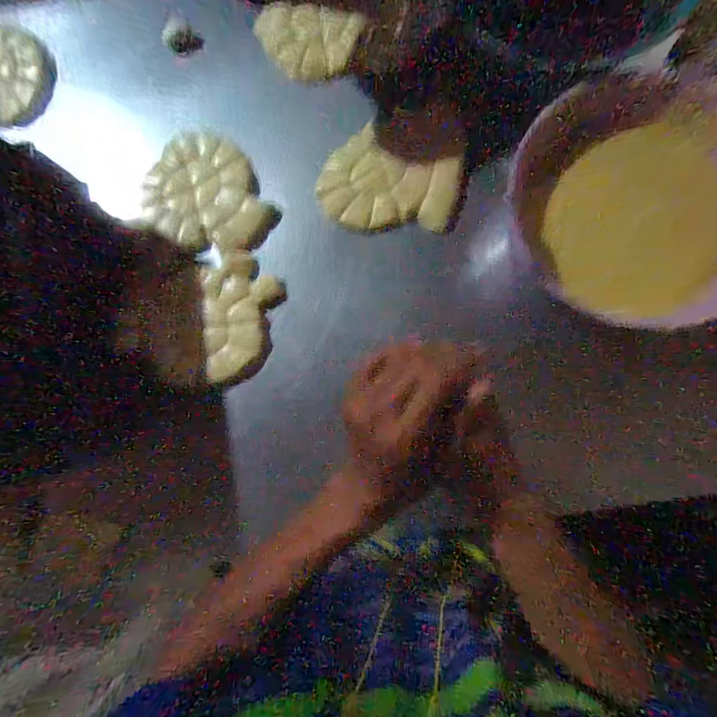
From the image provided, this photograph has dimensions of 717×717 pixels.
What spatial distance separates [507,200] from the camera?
0.51 m

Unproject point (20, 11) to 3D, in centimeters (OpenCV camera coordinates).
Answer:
(-52.3, -53.7, 60.8)

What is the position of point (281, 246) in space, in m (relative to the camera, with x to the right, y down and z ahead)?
(-0.111, -0.160, 0.562)

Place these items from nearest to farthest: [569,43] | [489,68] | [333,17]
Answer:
[569,43] → [489,68] → [333,17]

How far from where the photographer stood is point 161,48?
23.81 inches

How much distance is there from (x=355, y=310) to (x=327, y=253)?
0.296 feet

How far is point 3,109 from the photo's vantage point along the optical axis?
0.59 m

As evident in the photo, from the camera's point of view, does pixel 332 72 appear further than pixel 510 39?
Yes

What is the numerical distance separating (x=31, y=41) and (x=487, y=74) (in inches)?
27.25

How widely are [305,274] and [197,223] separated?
17.1 cm

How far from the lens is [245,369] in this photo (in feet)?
1.79

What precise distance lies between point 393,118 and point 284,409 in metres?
0.43

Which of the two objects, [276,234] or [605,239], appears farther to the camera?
[276,234]

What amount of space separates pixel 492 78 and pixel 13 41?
2.379 ft

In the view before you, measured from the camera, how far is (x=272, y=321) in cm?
55.8

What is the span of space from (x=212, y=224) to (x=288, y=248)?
11.4cm

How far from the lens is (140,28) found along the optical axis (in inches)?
23.72

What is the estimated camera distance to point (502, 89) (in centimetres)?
49.1

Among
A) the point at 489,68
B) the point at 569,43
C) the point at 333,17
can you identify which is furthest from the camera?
the point at 333,17

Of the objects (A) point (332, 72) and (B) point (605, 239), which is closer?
(B) point (605, 239)

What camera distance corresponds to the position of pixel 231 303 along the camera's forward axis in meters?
0.55

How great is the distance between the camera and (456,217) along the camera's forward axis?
1.760 ft

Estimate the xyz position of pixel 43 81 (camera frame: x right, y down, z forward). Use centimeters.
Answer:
(-48.9, -42.9, 60.9)
